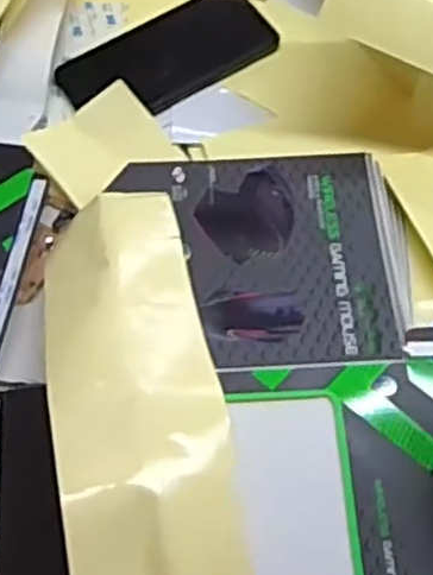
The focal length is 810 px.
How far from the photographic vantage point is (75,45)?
63.0 cm

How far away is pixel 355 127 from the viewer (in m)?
0.598

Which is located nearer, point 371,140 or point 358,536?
point 358,536

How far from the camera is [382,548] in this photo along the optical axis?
0.416m

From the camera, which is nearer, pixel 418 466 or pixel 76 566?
pixel 76 566

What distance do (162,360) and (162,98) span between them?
0.790ft

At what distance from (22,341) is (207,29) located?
11.53 inches

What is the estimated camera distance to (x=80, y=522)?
382 mm

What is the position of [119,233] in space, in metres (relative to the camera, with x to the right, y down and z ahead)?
(-0.059, -0.033, 0.493)

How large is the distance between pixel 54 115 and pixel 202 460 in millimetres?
309

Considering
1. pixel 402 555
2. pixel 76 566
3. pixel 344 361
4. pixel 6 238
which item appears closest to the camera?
pixel 76 566

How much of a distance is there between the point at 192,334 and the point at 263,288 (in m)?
0.060

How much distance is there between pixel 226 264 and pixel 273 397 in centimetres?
9.4

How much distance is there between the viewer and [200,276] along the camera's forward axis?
0.498 m

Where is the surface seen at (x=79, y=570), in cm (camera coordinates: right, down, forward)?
(-6.4, 13.3, 37.5)

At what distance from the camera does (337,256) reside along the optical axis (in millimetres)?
509

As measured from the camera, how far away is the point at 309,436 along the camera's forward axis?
0.446 meters

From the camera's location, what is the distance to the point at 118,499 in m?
0.390

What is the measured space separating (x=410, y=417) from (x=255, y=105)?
10.69 inches

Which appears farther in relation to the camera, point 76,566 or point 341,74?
point 341,74

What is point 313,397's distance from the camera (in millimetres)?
457

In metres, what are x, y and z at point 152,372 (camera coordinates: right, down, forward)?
(-0.035, 0.046, 0.439)

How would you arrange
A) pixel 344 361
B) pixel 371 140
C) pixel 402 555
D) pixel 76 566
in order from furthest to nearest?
pixel 371 140 → pixel 344 361 → pixel 402 555 → pixel 76 566
